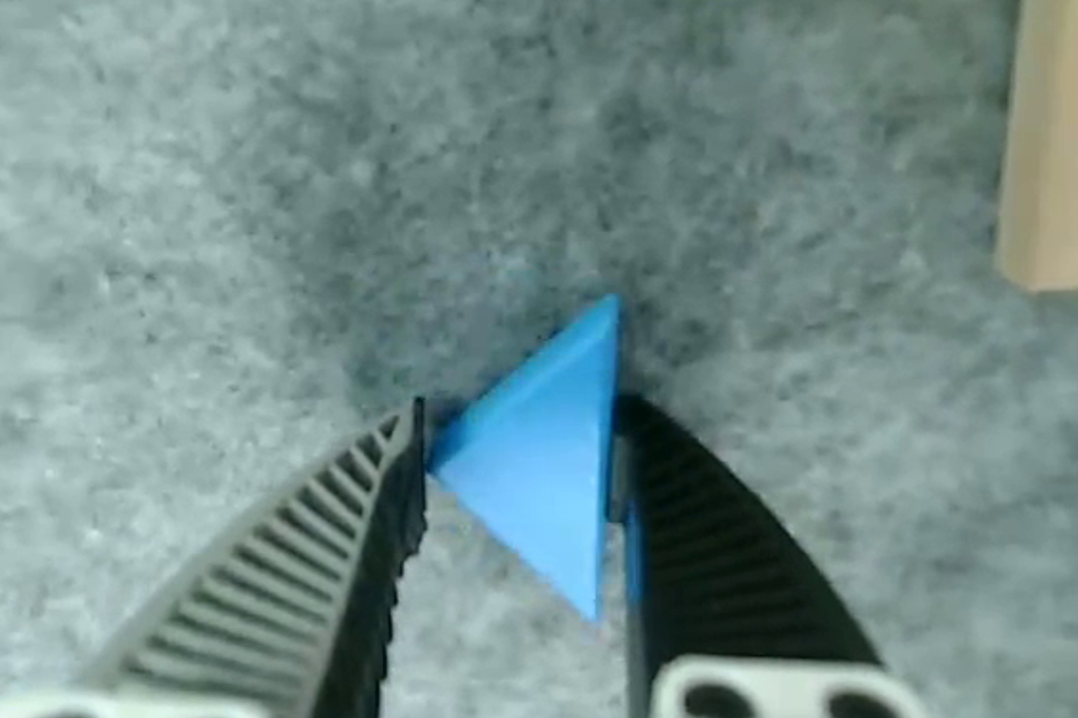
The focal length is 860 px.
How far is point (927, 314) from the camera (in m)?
0.108
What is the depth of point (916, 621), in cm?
12.7
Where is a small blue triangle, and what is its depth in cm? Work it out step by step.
Location: (521, 456)
Edges: (436, 446), (608, 457)
Apparent span = √((608 − 436)² + (457 − 446)²) = 172 px
Actual span ≈ 2.3 cm
Distance from the camera = focal length × actual span / apparent span = 860 × 2.3 / 172 = 11.5 cm
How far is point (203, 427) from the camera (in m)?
0.118
